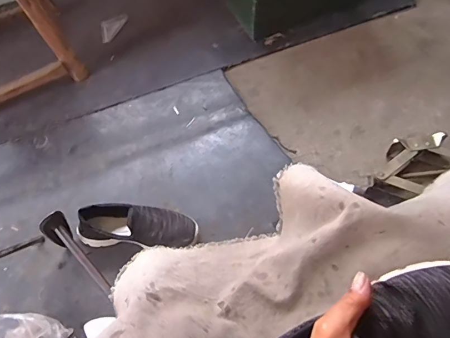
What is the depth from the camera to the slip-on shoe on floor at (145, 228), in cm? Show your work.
Opposite edges: (77, 226), (198, 226)
True span across the line of sight ≈ 26.6 cm
Span in pixels = 198 - 77 = 121 px
Focal length ≈ 410 px
Depth = focal length · true span / span in pixels = 410 · 26.6 / 121 = 90.1 cm
